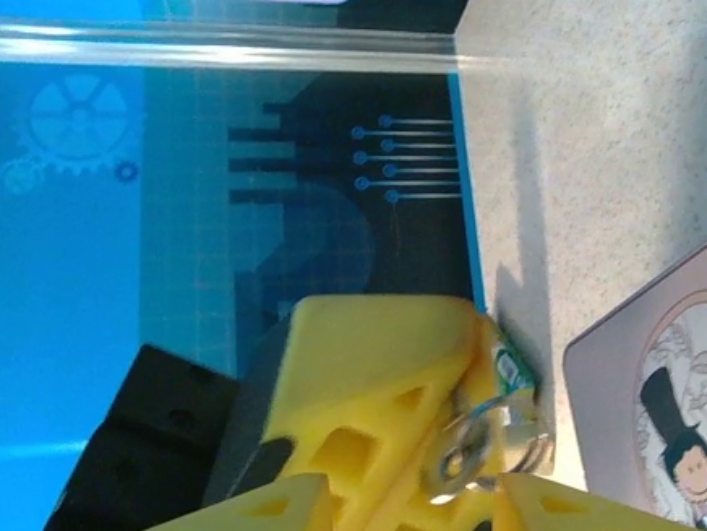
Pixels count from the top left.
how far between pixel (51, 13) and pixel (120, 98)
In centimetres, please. I get 13 cm.
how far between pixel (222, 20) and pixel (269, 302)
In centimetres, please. I get 38 cm.
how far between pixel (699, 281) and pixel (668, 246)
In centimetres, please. I get 17 cm.
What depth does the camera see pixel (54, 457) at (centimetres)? The depth is 72 cm.
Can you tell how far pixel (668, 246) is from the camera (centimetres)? Close to 39 cm.
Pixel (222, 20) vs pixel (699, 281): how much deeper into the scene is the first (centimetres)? 62 cm behind.
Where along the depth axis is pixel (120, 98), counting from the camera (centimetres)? It's 85 cm away.
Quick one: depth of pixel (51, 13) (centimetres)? Somewhere near 83 cm.
